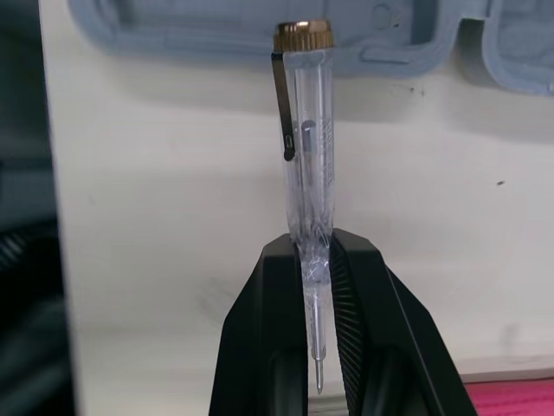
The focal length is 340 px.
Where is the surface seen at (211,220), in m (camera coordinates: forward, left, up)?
(0.139, 0.027, -0.005)

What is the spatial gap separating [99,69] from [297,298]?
0.369 ft

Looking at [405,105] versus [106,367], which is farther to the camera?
[106,367]

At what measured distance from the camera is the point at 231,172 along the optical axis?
0.438 feet

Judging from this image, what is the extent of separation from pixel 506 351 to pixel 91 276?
0.193 meters

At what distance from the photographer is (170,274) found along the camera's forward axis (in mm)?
145

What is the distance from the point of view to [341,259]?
0.080 meters

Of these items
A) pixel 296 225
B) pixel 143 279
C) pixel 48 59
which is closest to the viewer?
pixel 296 225

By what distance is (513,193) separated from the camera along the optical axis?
0.458 feet

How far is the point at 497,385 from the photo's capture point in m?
0.162

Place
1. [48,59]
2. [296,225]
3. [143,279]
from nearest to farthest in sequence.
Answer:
[296,225] < [48,59] < [143,279]

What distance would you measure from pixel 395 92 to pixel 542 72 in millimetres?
47

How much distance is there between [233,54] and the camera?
110 millimetres

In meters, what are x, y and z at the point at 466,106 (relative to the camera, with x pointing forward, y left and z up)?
(0.130, -0.073, 0.039)

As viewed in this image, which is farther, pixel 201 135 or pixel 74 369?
pixel 74 369

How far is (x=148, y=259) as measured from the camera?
14.3cm

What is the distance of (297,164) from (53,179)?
0.341 feet

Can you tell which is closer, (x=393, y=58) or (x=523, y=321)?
(x=393, y=58)

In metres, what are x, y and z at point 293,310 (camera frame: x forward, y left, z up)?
(0.062, -0.003, -0.019)

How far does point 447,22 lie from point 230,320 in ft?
0.361

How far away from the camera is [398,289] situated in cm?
6.9

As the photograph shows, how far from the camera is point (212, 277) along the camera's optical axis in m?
0.146

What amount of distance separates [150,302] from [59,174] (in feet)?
0.211
